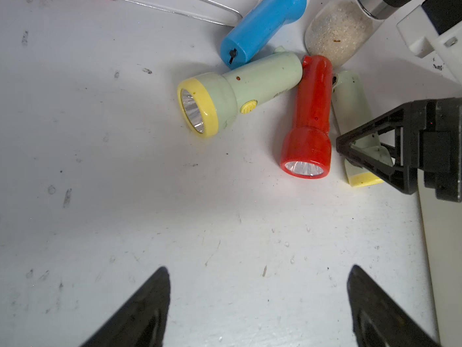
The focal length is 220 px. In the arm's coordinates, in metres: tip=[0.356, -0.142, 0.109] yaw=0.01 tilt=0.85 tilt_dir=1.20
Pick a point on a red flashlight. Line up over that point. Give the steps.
Red flashlight: at (306, 151)
Going straight down, the gripper lands at: (211, 251)
Offset right in the picture ≈ 0.068 m
Offset up in the picture ≈ 0.074 m
Picture right, in the arm's axes = (cos(yaw), sin(yaw)) = (cos(0.01), sin(0.01)) = (1.000, 0.010)
Picture up, in the arm's axes = (-sin(yaw), cos(yaw)) = (-0.010, 1.000)
Move = offset right × picture right + offset up × picture up = 0.068 × (1.000, 0.010) + 0.074 × (-0.010, 1.000) = (0.067, 0.075) m
Goal = tip + move = (0.356, -0.142) + (0.067, 0.075) = (0.423, -0.067) m
Distance to move = √(0.067² + 0.075²) = 0.101 m
Lined up before moving (within 0.02 m)? 0.101 ≥ 0.02, so no
